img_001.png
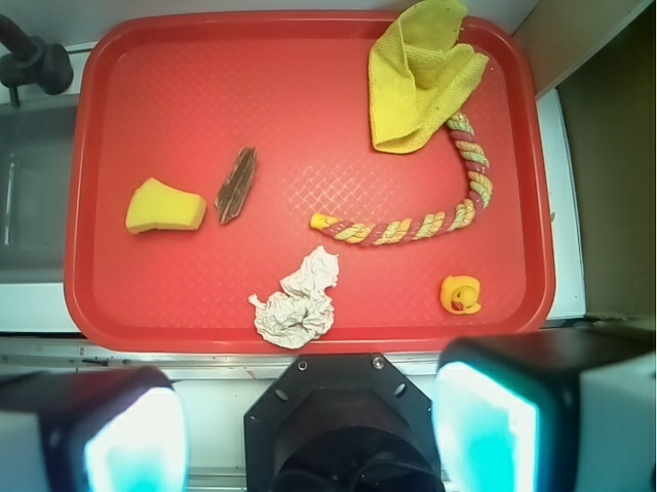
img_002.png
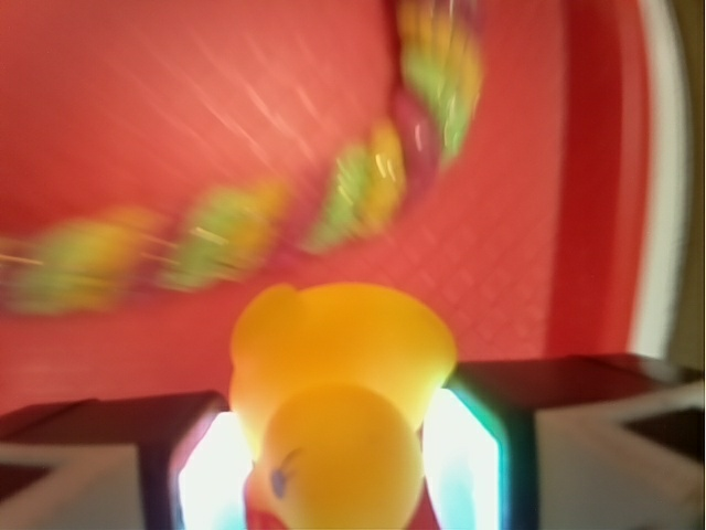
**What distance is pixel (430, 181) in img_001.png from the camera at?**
Around 0.30 metres.

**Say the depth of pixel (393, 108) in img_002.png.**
Looks like 0.09 metres.

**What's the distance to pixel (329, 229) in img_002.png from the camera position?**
The camera is 0.09 metres from pixel (329, 229) in img_002.png.

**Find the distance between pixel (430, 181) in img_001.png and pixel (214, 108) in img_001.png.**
0.21 metres or so.

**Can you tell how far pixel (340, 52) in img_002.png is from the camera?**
About 0.09 metres.

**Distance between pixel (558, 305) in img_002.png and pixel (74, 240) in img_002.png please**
They're about 0.13 metres apart.

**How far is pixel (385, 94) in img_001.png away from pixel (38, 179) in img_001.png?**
0.33 metres or so.

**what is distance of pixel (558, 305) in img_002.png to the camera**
Its depth is about 0.11 metres.

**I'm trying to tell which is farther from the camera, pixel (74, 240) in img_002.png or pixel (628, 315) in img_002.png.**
Pixel (628, 315) in img_002.png is more distant.

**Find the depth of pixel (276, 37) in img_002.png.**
Pixel (276, 37) in img_002.png sits about 0.08 metres away.

